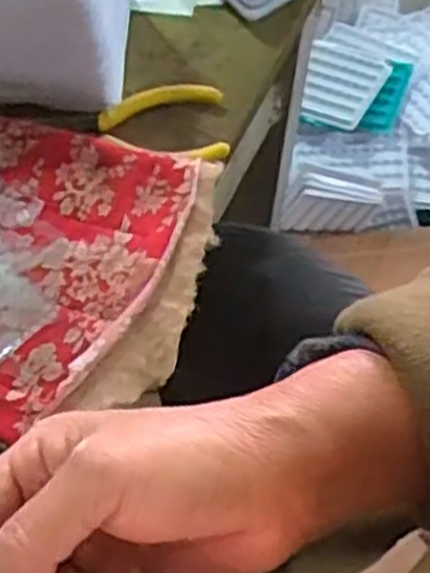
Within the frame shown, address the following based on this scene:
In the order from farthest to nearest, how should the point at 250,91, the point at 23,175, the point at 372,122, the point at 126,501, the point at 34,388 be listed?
the point at 372,122 > the point at 250,91 > the point at 23,175 > the point at 34,388 > the point at 126,501

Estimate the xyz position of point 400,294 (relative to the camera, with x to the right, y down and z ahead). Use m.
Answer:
(0.065, 0.004, 0.290)

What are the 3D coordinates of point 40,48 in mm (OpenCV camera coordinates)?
(-90, -120, 428)

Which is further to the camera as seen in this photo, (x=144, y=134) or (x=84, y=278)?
(x=144, y=134)

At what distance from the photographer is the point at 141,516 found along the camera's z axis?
0.776 feet

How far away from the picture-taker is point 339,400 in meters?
0.260

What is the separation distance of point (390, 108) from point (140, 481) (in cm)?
76.9

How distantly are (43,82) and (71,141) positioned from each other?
1.71 inches

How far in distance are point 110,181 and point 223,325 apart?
4.29 inches

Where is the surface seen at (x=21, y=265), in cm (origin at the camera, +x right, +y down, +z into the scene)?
(-9.7, -1.0, 40.2)

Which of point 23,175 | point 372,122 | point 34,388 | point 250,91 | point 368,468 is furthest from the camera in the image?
point 372,122

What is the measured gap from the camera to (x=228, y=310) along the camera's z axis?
476mm

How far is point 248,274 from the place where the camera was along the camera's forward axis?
48.1cm

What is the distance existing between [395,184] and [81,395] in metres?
0.626

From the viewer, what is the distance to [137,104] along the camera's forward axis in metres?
0.465

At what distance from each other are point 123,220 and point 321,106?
0.562 metres

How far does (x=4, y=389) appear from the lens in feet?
1.211

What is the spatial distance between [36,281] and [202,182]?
0.331ft

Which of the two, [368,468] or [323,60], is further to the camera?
[323,60]

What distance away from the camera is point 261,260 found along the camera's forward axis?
48.7 centimetres

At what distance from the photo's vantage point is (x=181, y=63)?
48.5cm

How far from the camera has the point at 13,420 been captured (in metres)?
0.363

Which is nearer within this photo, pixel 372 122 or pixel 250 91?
pixel 250 91
